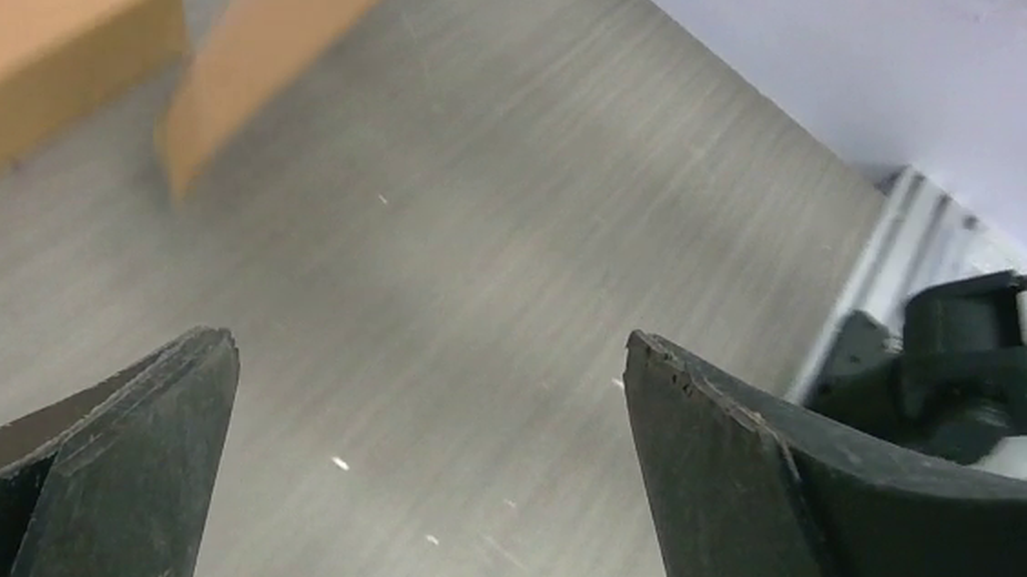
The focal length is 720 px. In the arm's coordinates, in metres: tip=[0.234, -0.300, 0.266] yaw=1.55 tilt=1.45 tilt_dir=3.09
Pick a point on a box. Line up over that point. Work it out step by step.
Box: pixel (17, 8)
Going straight down, the gripper lands at: (294, 562)
Error right in the image ≈ -0.182 m
Error up in the image ≈ 0.252 m
Image right, in the arm's axes = (cos(yaw), sin(yaw)) = (cos(1.55), sin(1.55)) = (0.021, 1.000)
Image up, in the arm's axes = (-sin(yaw), cos(yaw)) = (-1.000, 0.021)
Move = error right × image right + error up × image up = -0.182 × (0.021, 1.000) + 0.252 × (-1.000, 0.021) = (-0.256, -0.177) m
Goal = tip + move = (0.234, -0.300) + (-0.256, -0.177) = (-0.022, -0.477) m
Distance to move = √((-0.256)² + (-0.177)²) = 0.311 m
Lined up before moving (within 0.02 m)? 0.311 ≥ 0.02, so no
